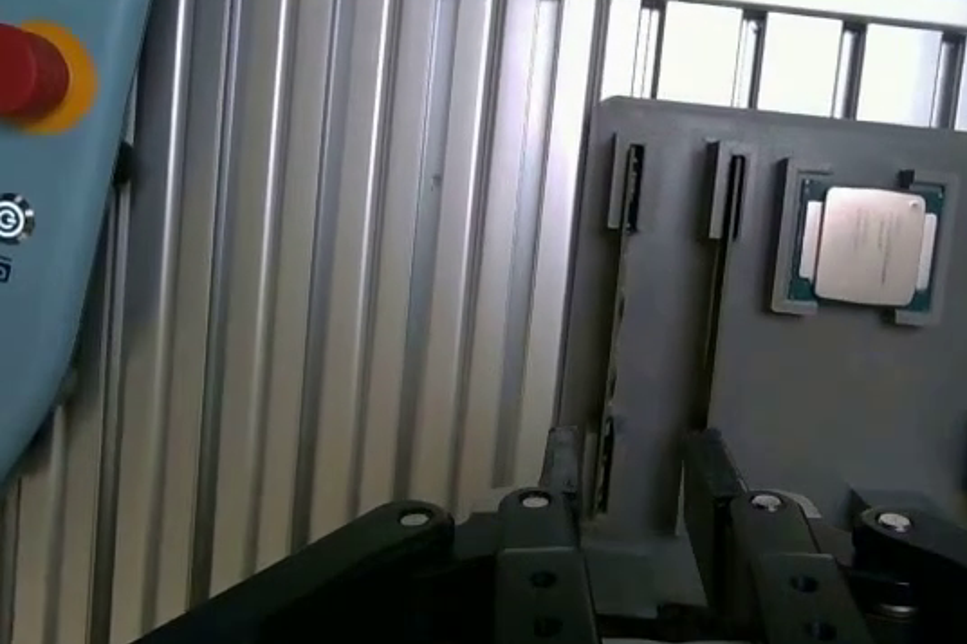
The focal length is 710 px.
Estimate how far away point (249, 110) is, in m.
0.278
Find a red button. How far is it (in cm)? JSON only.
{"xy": [33, 69], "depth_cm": 21.7}
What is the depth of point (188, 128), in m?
0.278
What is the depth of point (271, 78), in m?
0.277
